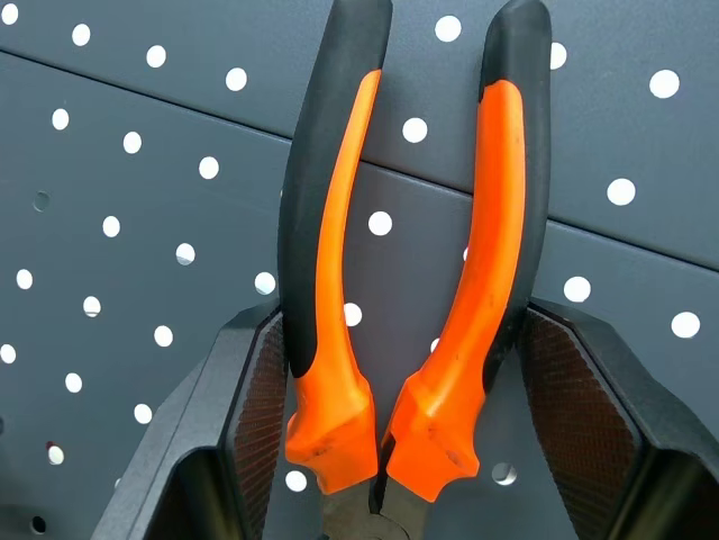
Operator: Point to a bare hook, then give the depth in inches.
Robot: I can't find the bare hook in this picture.
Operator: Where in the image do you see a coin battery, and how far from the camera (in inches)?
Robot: I can't find the coin battery in this picture.
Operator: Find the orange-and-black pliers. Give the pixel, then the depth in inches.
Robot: 485,253, 3.5 inches
